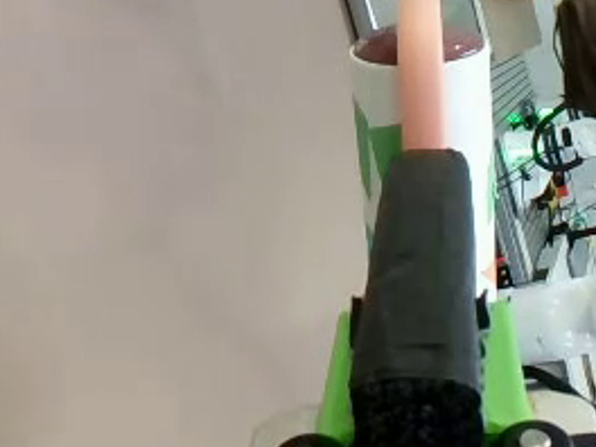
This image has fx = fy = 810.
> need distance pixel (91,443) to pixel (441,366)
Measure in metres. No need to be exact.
Somewhere around 0.32 metres.
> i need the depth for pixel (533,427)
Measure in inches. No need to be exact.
The camera is 4 inches from pixel (533,427).
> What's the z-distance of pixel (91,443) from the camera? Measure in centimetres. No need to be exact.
Roughly 39 centimetres.
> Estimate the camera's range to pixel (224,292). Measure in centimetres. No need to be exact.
I'd estimate 53 centimetres.
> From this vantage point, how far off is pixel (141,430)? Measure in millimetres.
It's 430 millimetres away.
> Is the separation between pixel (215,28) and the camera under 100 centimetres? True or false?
true
